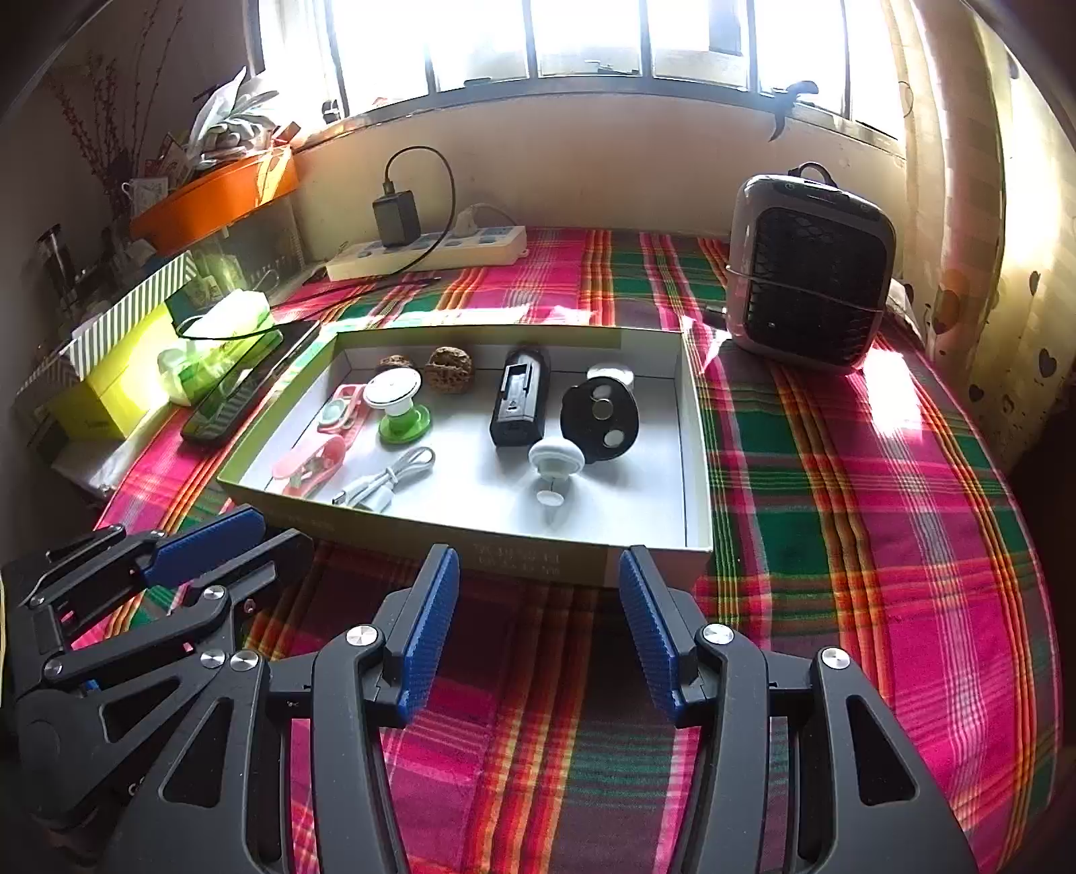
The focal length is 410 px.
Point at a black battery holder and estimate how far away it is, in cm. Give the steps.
Location: (518, 397)
Edges: (497, 396), (545, 401)
Size in pixels = sqrt((545 - 497)**2 + (401 - 396)**2) = 48 px
Real size ~ 2.6 cm
Distance from the camera = focal length * real size / size in pixels = 410 * 2.6 / 48 = 22.2 cm
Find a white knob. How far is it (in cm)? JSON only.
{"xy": [557, 464], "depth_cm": 18.7}
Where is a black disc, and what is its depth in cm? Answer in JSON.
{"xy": [599, 417], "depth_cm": 19.9}
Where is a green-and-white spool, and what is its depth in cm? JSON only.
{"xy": [401, 407], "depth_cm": 22.0}
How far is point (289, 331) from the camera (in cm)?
34.5
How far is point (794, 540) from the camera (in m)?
0.164
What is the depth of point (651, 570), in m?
0.104
